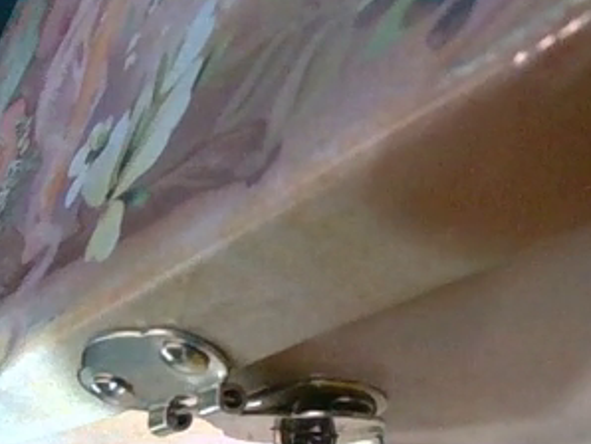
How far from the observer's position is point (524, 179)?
0.163 ft

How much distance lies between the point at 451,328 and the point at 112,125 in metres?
0.049

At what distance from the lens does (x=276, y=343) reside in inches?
2.83

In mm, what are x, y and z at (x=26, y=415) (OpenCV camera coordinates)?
(-35, 26, 103)

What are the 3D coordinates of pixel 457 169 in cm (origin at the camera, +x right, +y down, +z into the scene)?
(1.0, -0.3, 5.0)

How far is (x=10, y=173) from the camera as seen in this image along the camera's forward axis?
0.134m

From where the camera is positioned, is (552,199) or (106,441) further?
(106,441)

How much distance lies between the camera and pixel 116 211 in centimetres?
8.2

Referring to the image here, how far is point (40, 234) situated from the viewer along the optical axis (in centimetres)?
10.2

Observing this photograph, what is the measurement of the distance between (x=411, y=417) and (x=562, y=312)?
32 millimetres

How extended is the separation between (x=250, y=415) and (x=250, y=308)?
0.031 m

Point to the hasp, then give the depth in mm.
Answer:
(149,365), 79 mm

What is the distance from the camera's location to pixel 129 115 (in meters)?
0.094

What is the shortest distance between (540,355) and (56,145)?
74 millimetres

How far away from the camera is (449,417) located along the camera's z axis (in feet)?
0.315

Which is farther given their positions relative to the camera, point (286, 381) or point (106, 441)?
point (106, 441)

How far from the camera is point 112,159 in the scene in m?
0.091

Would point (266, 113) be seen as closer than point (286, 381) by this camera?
Yes
